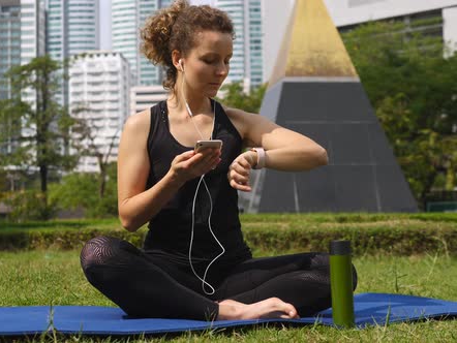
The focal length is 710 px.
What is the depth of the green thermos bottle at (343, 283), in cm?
281.1
